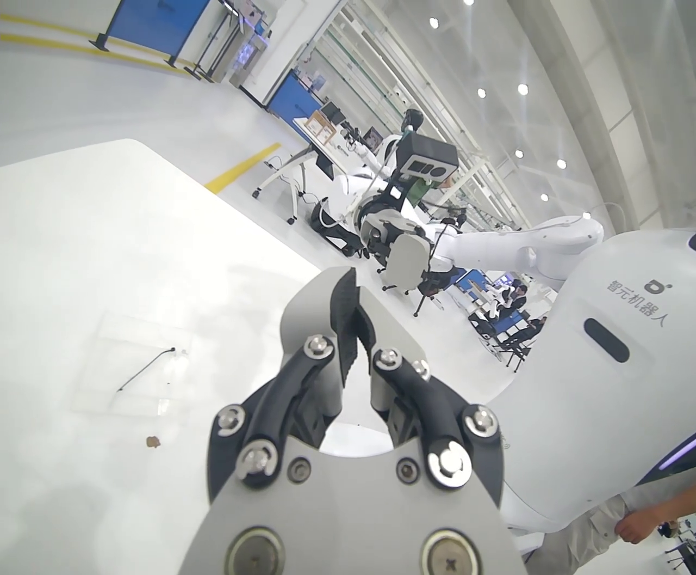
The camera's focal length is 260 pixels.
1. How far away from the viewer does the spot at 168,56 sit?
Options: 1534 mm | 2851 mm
2851 mm
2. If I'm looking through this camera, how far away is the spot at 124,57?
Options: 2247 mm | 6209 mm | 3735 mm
2247 mm
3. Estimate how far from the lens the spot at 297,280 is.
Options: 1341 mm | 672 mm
672 mm
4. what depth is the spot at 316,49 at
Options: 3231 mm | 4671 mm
4671 mm
